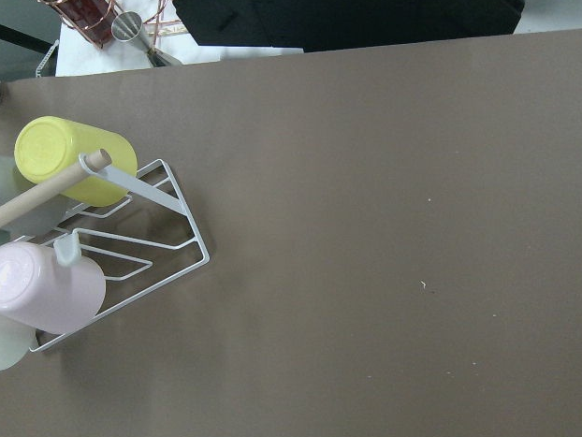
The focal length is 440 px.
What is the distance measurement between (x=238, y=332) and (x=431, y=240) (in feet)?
0.723

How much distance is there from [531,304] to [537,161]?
14.1 cm

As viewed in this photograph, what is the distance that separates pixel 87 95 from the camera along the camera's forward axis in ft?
1.783

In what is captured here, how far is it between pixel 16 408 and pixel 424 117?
0.554 metres

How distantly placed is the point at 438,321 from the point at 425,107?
8.73 inches

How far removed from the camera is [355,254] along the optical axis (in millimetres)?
448

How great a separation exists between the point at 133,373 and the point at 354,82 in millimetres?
399

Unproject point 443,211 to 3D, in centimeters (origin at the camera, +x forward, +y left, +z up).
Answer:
(43.9, -15.3, 0.8)

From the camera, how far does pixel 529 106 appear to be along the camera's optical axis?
44.2cm

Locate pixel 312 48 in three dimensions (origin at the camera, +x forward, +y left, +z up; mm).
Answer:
(565, -29, 221)

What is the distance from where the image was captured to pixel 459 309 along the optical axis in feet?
1.378

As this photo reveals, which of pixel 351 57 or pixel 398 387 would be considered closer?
pixel 398 387

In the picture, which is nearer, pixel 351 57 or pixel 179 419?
pixel 179 419

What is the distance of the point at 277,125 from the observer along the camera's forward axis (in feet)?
1.608

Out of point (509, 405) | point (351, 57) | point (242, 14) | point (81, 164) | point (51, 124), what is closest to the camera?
point (81, 164)

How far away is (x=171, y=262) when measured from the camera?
48.4 centimetres

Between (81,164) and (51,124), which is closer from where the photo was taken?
(81,164)

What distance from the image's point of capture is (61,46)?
686mm

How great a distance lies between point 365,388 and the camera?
0.423m

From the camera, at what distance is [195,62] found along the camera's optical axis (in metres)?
0.638

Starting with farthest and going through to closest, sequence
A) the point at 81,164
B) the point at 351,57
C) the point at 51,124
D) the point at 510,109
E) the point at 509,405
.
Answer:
the point at 351,57 > the point at 510,109 > the point at 509,405 > the point at 51,124 > the point at 81,164

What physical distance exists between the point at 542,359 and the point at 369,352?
0.516ft

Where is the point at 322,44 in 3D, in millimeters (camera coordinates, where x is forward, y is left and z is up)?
(556, -40, 222)
